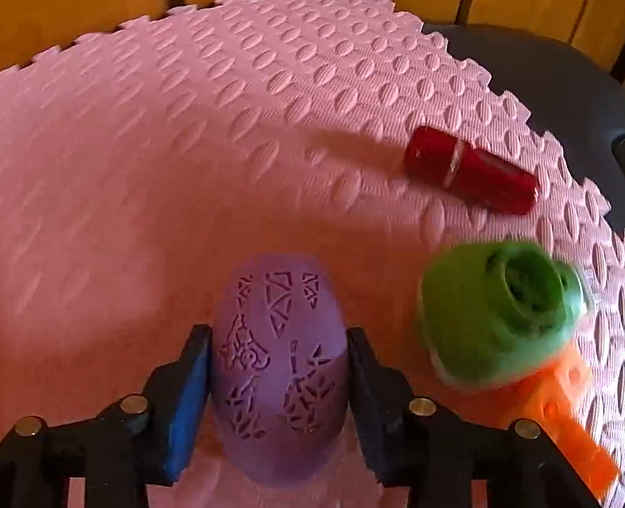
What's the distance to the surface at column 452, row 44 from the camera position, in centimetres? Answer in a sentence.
In camera coordinates, the surface at column 452, row 44 has a depth of 30.7cm.
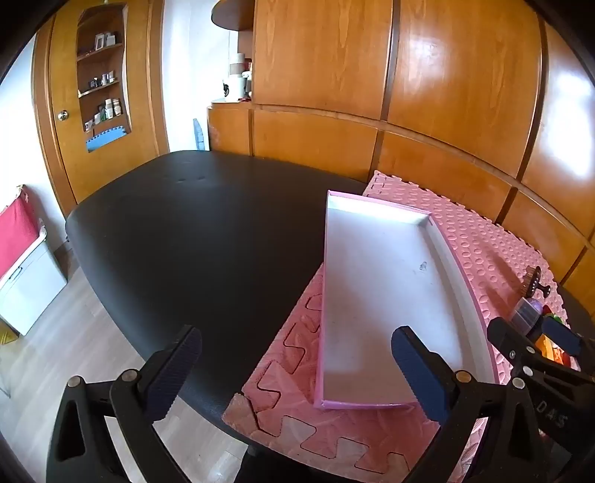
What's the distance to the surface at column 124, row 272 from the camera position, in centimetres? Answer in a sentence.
In camera coordinates, the surface at column 124, row 272 has a depth of 28.2cm.
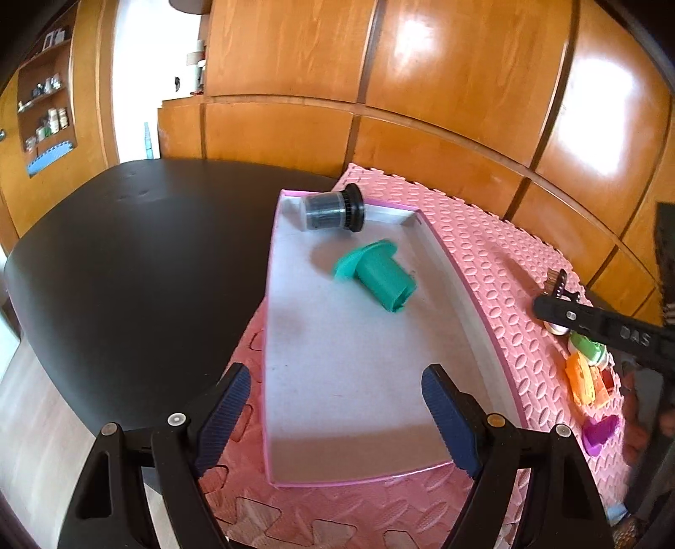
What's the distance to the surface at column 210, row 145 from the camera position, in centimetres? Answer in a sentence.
In camera coordinates, the surface at column 210, row 145 has a depth of 52.5cm.
